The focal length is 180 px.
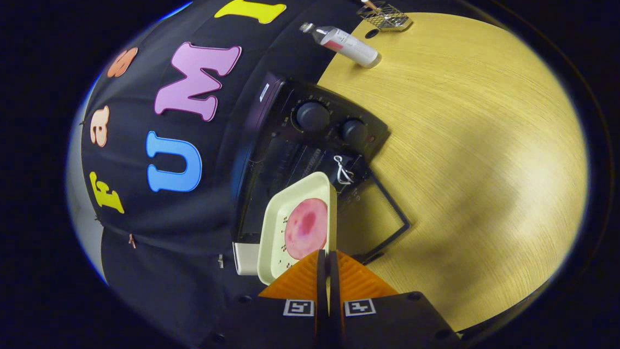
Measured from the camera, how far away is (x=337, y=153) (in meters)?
0.253

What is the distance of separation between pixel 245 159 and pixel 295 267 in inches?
6.87

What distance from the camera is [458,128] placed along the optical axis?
0.164m

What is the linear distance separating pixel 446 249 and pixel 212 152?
83.0 centimetres

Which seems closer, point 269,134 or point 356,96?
point 269,134

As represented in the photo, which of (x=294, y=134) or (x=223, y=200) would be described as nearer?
(x=294, y=134)

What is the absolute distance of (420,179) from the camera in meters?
0.215

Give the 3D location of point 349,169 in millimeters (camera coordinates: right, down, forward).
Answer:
(58, -9, 261)

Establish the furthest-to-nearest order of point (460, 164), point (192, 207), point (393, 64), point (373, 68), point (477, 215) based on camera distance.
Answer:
point (192, 207), point (373, 68), point (393, 64), point (460, 164), point (477, 215)

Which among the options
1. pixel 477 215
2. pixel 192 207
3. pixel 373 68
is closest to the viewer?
pixel 477 215

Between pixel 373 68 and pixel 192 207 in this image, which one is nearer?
pixel 373 68

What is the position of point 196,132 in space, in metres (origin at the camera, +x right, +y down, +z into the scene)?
(-0.479, -0.203, 0.621)

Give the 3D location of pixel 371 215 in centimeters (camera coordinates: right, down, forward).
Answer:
(10.4, 8.0, 28.4)

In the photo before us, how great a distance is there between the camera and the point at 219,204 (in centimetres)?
83.5

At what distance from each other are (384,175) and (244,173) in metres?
0.217

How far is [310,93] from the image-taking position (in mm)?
183

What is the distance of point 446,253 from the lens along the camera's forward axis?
15.2 cm

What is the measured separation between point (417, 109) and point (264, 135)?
0.231 metres

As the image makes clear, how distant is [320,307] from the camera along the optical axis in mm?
64

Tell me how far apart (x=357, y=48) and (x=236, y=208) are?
1.395 ft

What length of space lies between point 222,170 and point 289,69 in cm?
57.0

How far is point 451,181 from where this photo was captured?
17.1 centimetres

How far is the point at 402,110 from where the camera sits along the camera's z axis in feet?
0.841
